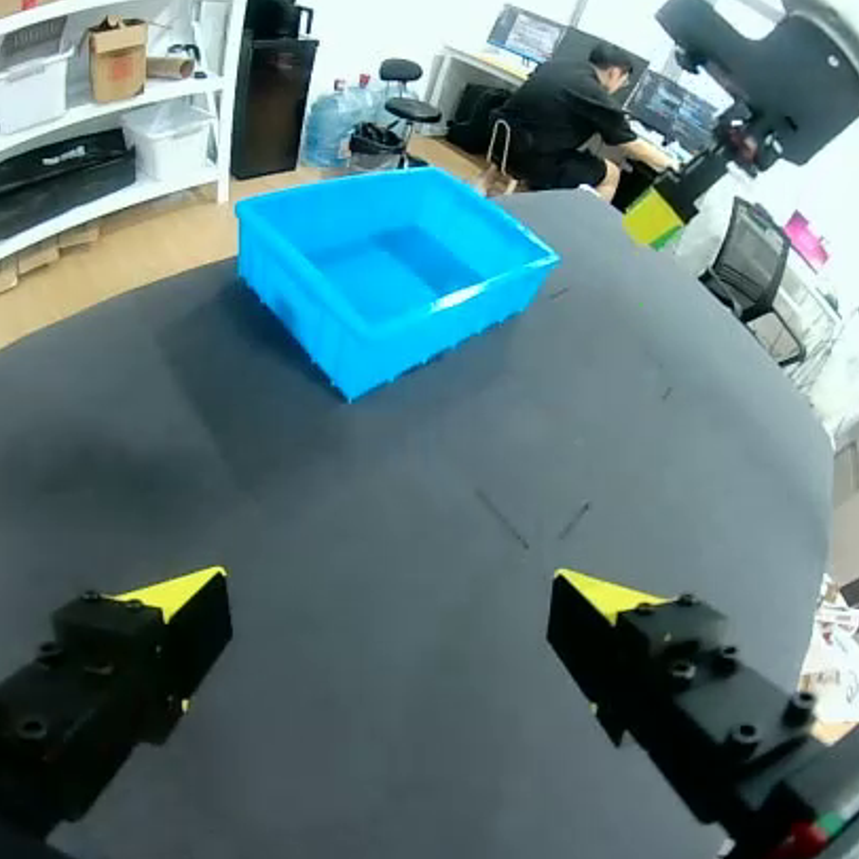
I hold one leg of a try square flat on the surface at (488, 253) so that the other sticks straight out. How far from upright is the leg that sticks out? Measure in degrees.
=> Approximately 88°
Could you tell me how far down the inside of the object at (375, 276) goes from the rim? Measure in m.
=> Approximately 0.07m
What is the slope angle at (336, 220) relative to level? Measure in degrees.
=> Approximately 85°
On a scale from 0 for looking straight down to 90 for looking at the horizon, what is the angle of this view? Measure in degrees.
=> Approximately 38°
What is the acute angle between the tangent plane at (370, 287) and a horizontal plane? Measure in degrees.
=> Approximately 2°
